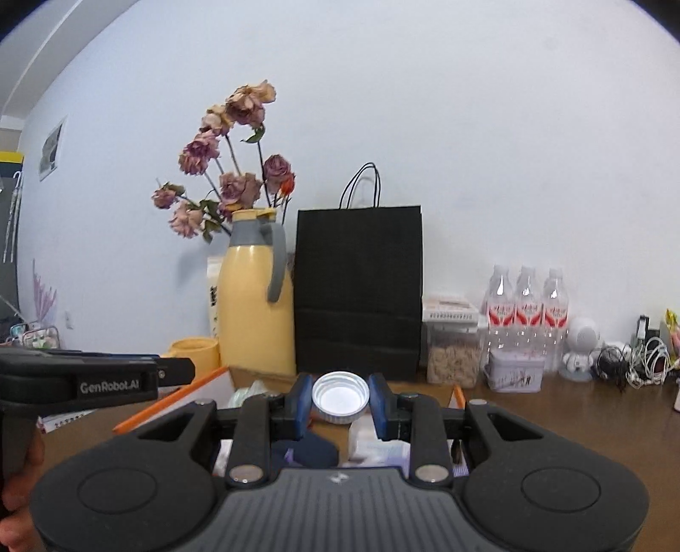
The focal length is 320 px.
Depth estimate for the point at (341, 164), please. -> 26.7in.
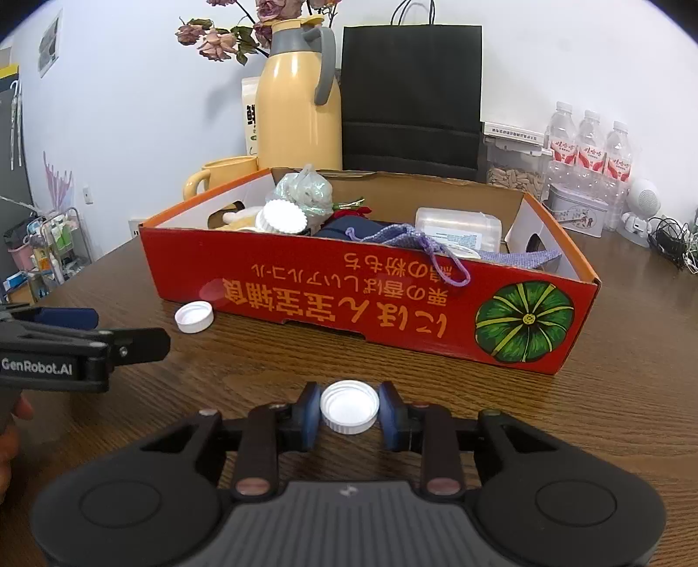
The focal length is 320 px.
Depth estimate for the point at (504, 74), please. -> 17.5in.
